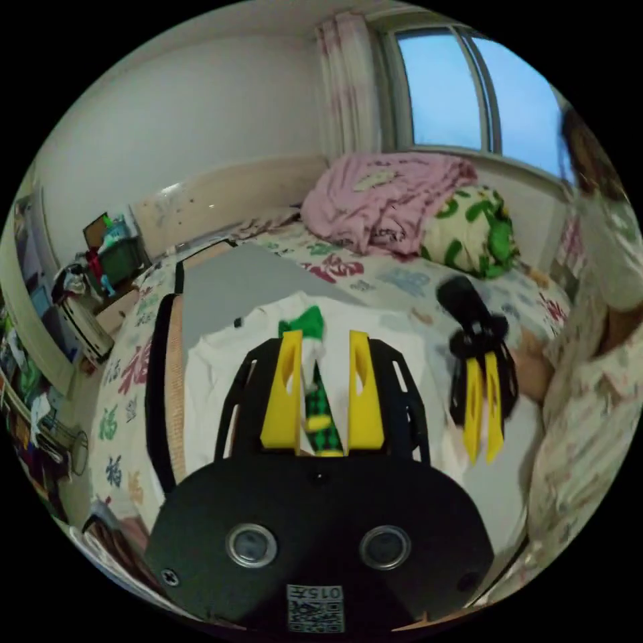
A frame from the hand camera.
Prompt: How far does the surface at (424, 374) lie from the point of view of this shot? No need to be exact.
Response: Approximately 0.36m.

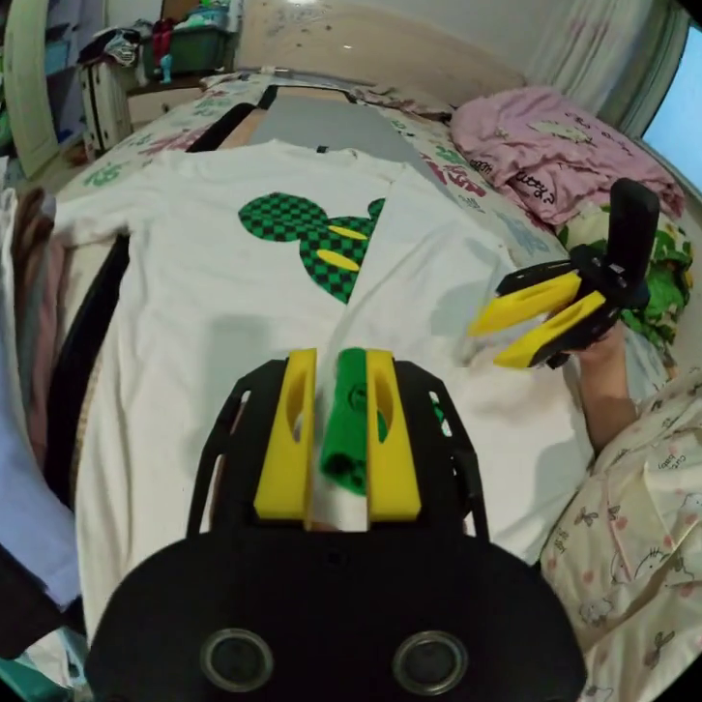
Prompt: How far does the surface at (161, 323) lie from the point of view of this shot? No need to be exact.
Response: Approximately 0.26m.

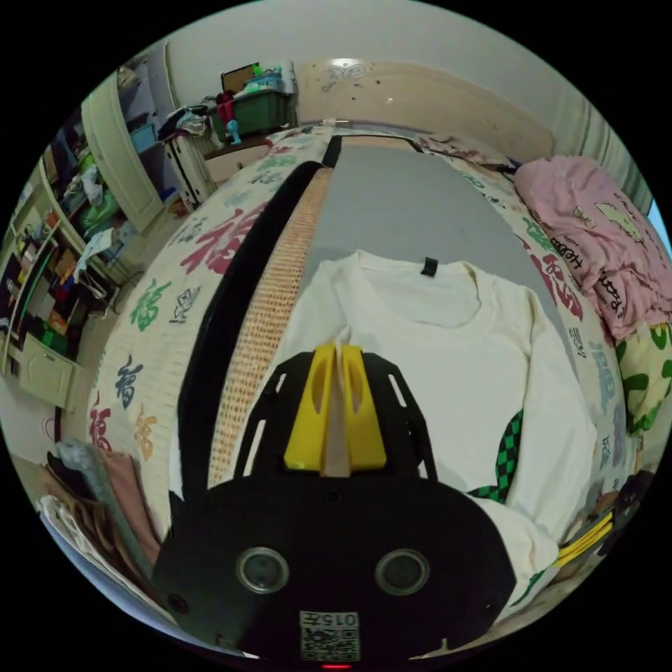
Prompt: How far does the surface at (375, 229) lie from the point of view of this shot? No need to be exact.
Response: Approximately 0.35m.

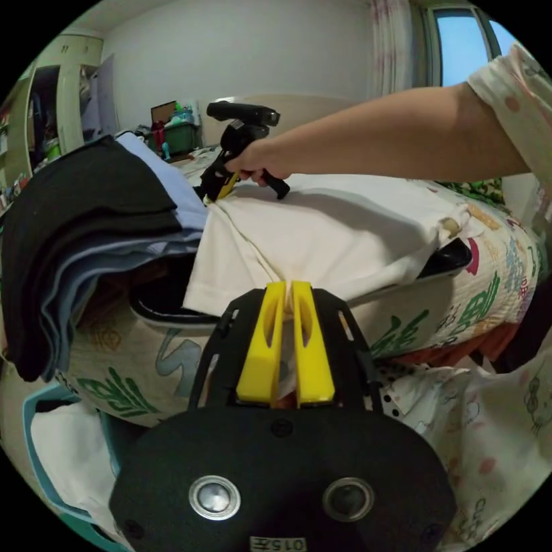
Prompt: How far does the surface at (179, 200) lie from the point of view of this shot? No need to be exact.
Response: Approximately 0.19m.

